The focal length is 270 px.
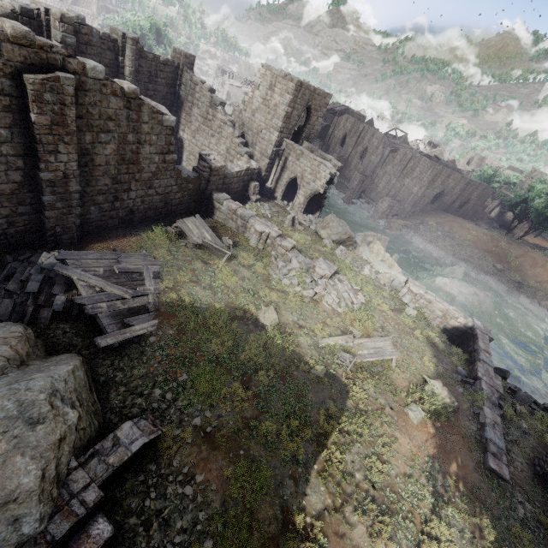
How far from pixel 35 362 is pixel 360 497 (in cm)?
980

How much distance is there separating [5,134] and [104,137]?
323 centimetres

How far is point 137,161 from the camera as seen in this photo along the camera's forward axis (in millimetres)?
13383

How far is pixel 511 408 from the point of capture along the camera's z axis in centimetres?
1238

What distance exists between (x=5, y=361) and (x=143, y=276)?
566 centimetres

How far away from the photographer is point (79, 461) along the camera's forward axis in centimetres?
598

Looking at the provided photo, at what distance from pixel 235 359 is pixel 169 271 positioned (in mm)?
5673

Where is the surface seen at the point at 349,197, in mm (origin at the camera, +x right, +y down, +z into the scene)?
(13776, -13932, 49812)

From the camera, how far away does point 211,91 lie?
2178 cm

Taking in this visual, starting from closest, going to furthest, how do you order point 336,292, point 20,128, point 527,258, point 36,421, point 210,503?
point 36,421 → point 210,503 → point 20,128 → point 336,292 → point 527,258

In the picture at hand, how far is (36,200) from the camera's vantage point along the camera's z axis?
10.8 metres

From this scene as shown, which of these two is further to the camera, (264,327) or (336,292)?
(336,292)

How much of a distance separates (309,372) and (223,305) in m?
4.67

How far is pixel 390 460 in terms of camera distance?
29.7ft

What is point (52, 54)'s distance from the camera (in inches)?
344

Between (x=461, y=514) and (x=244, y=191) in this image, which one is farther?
(x=244, y=191)

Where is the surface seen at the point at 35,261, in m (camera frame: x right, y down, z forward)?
(-9.12, -0.48, 10.48)

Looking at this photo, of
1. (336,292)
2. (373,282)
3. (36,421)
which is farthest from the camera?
(373,282)

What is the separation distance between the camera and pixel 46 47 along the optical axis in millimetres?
8547

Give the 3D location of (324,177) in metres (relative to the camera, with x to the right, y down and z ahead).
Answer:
(4.45, -8.42, 23.94)

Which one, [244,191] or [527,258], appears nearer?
[244,191]

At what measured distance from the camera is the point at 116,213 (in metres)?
14.2

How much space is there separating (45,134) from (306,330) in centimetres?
1245
